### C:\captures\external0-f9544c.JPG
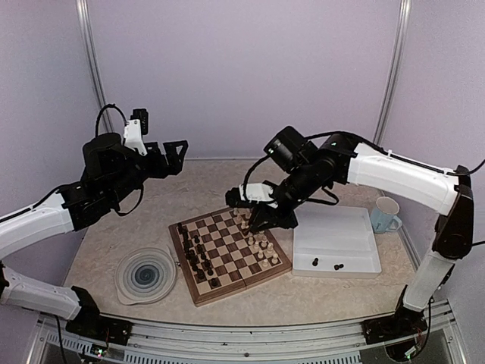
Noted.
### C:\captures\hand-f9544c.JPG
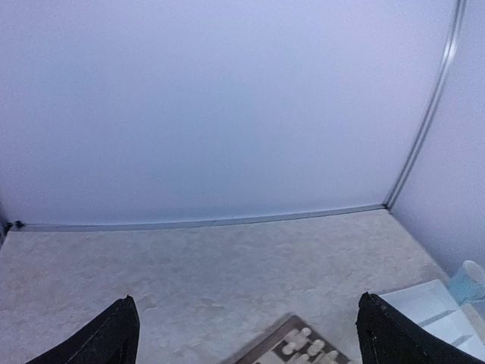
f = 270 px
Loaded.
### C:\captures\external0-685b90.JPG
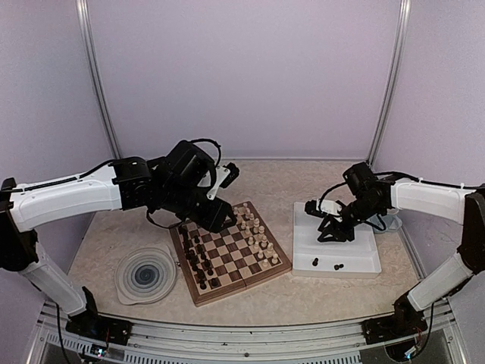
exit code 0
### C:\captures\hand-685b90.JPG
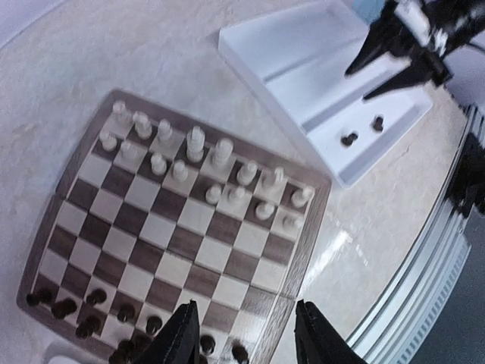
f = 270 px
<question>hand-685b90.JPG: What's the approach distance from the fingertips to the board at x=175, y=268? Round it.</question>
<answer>13 centimetres</answer>
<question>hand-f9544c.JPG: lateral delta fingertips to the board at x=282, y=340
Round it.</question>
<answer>right by 6 centimetres</answer>
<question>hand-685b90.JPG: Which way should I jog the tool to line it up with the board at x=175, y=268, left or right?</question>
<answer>left</answer>
